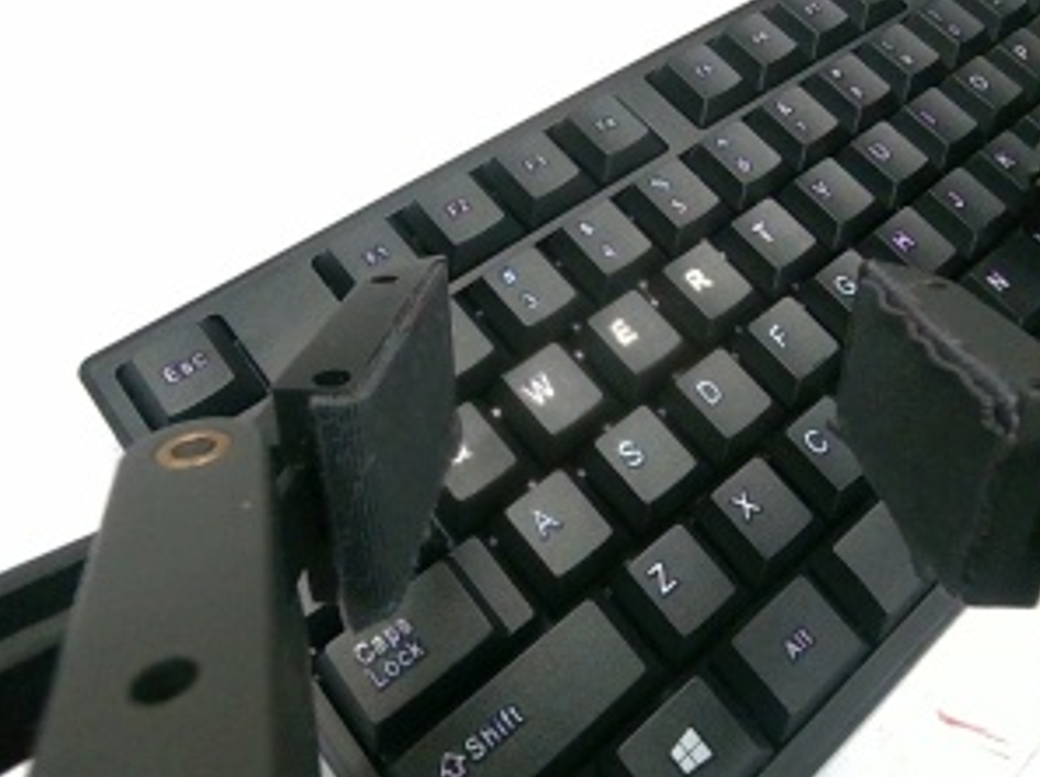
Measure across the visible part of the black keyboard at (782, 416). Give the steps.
Physical size ≈ 13.2 cm
Edge pixels: (601, 82), (914, 657)
Size in pixels = √((914 − 601)² + (657 − 82)²) = 655 px
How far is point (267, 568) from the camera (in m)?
0.06
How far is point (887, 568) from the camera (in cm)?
12.7
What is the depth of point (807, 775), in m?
0.12
